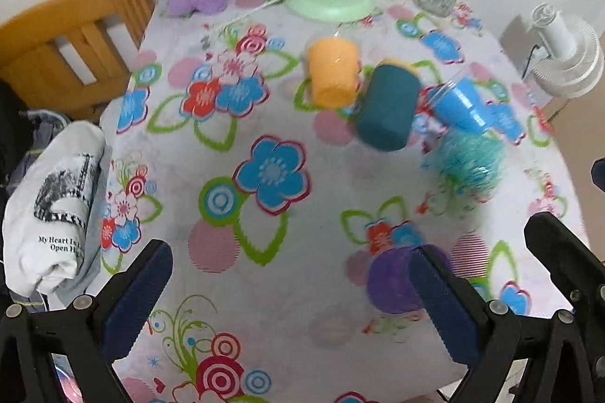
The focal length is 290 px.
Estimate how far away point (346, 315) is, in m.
0.251
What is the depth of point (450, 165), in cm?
28.8
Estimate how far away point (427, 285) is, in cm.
9.1
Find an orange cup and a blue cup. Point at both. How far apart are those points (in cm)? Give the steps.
Orange cup: at (333, 56), depth ≈ 32.5 cm
Blue cup: at (456, 104), depth ≈ 30.6 cm
Offset in the image plane ≈ 16.5 cm
Depth offset = 32.5 − 30.6 = 1.9 cm
Distance = √(offset in the image plane² + depth offset²) = √(16.5² + 1.9²) = 16.6 cm
